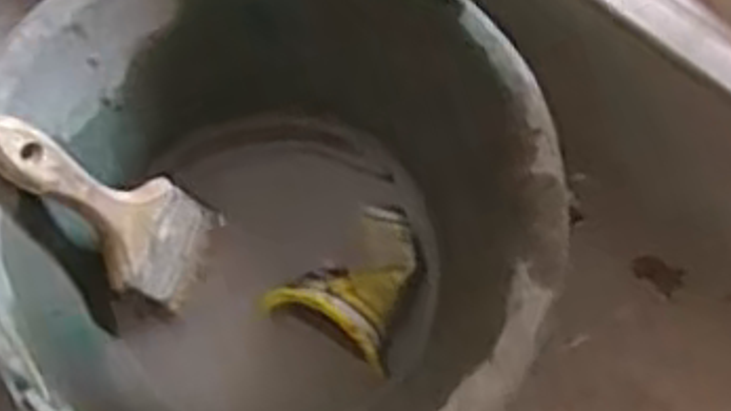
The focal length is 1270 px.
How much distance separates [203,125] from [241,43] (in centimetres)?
5.7

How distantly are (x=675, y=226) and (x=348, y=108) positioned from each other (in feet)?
0.713

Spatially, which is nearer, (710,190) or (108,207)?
(108,207)

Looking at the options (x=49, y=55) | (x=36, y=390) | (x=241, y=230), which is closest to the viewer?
(x=36, y=390)

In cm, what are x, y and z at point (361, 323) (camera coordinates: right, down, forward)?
(-0.2, 6.3, 67.2)

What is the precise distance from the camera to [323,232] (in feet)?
2.381

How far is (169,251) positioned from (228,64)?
0.103 m

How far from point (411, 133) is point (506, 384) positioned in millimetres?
170

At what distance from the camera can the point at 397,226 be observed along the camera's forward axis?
0.706 meters

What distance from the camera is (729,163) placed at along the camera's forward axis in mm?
732

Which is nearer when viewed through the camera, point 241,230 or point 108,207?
point 108,207

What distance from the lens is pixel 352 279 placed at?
0.688m

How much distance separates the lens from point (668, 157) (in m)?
0.745

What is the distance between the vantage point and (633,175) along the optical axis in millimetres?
753

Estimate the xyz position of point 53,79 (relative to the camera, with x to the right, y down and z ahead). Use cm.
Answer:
(-14.9, -6.0, 61.1)

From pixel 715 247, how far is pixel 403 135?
0.686ft

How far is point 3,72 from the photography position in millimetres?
583

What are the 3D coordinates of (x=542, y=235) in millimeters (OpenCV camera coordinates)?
(78, 13, 561)

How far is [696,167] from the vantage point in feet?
2.429

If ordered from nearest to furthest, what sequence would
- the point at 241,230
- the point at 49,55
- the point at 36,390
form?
the point at 36,390 → the point at 49,55 → the point at 241,230

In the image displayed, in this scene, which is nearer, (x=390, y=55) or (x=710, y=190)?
(x=390, y=55)

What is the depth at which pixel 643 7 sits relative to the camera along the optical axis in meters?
0.601

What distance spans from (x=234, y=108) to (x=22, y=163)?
0.142m
